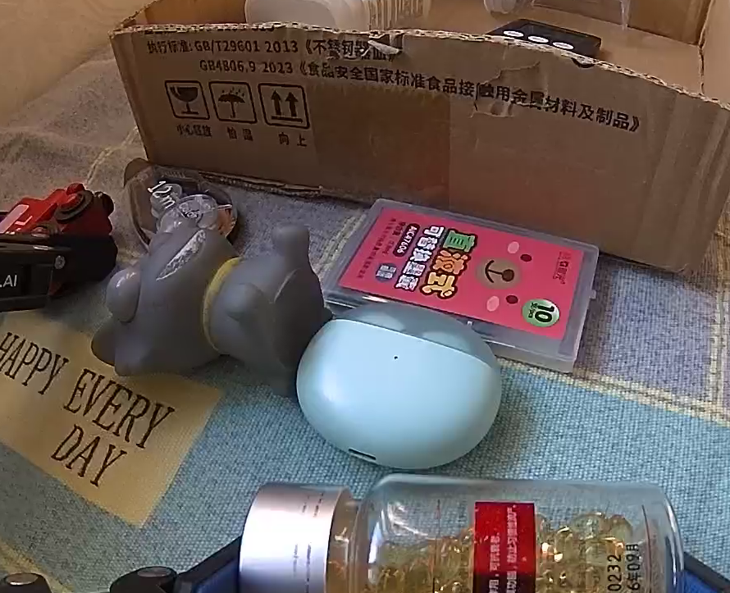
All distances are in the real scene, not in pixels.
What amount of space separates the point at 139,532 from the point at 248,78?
165mm

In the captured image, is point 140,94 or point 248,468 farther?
point 140,94

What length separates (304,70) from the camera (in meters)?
0.213

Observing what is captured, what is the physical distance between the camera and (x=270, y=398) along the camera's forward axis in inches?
7.58

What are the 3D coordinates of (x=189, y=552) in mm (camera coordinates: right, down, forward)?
(-53, 71, 159)

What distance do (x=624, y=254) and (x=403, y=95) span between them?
98 mm

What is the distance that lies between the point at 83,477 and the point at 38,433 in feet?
0.102

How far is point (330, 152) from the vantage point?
23.6cm

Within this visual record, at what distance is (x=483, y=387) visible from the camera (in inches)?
6.51

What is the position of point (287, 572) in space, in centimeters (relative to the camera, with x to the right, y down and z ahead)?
(-1.5, 4.9, 10.2)

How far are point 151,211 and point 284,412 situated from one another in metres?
0.123

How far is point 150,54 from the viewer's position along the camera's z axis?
0.233 meters

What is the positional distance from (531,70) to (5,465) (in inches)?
8.65

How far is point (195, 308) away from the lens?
0.181 metres

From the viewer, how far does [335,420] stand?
166mm

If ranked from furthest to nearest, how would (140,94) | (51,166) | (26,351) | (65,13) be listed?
(65,13), (51,166), (140,94), (26,351)

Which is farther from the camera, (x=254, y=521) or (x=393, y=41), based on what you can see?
(x=393, y=41)

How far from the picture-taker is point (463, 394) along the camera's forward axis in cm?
16.2

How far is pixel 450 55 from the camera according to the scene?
18.6 cm

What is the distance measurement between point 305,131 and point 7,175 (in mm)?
204

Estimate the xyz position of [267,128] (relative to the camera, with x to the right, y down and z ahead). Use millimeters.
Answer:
(-40, -68, 239)

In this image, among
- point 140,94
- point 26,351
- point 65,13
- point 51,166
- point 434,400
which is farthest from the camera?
point 65,13
